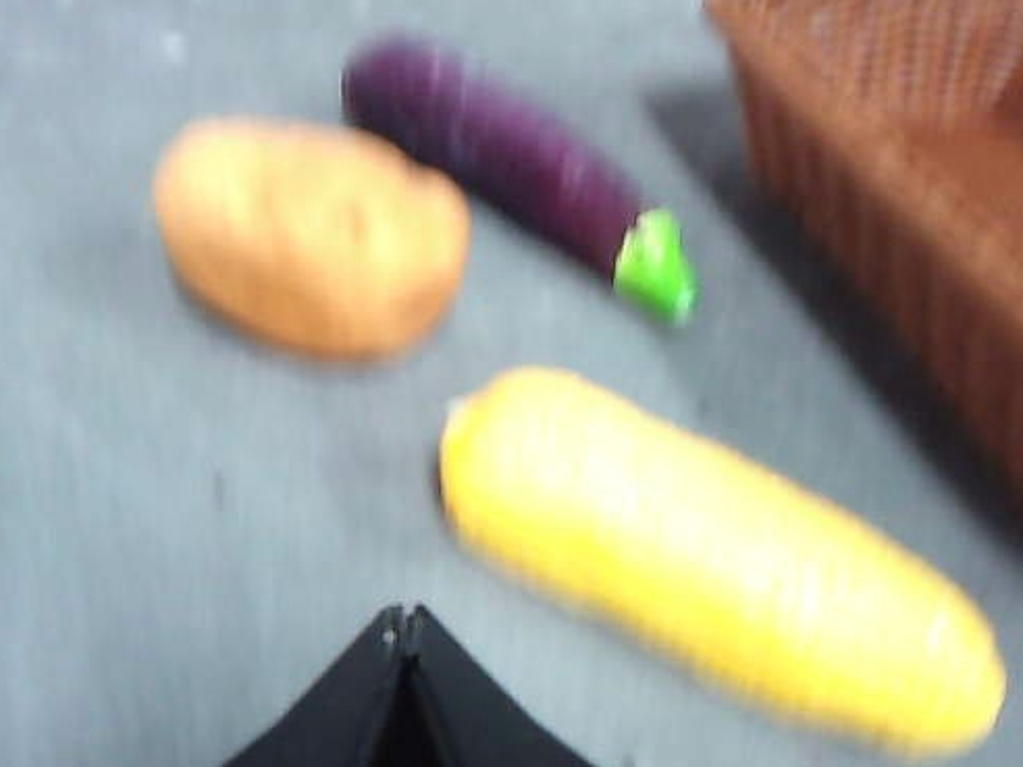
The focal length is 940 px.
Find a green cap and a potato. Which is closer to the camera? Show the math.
Green cap: at (653, 273), depth ≈ 31.3 cm
Potato: at (312, 235), depth ≈ 25.4 cm
Compare the depths: 25.4 < 31.3
Answer: potato
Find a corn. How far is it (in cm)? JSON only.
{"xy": [743, 574], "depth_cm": 20.6}
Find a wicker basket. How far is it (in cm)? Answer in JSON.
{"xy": [895, 86], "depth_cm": 41.0}
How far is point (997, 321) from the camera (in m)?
0.246
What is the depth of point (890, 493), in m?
0.273
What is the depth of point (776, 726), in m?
0.219
